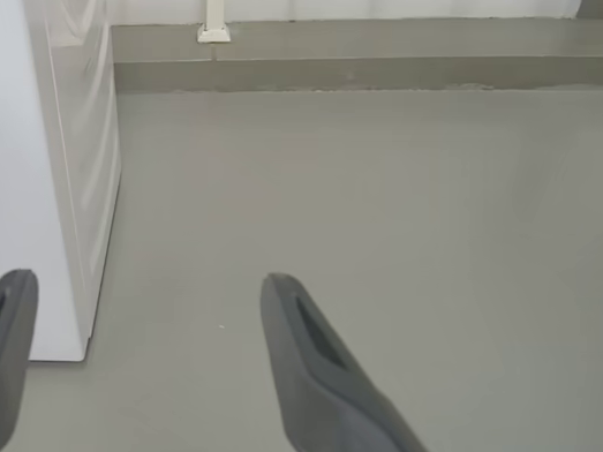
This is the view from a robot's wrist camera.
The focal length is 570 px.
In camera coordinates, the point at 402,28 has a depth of 1.41 metres.
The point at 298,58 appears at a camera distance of 1.23 metres.
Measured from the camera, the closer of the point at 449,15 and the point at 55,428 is the point at 55,428.
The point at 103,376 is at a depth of 0.61 metres.
